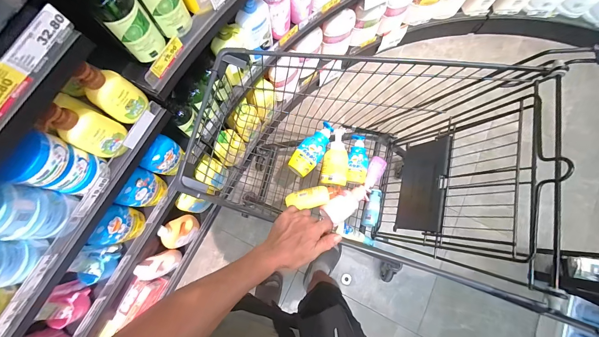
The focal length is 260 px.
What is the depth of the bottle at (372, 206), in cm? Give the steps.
Edges: (376, 189), (367, 227)
Real size ≈ 13.1 cm
Size in pixels = √((376 - 367)² + (227 - 189)²) = 39 px
Distance from the camera = focal length × real size / size in pixels = 260 × 13.1 / 39 = 87.3 cm
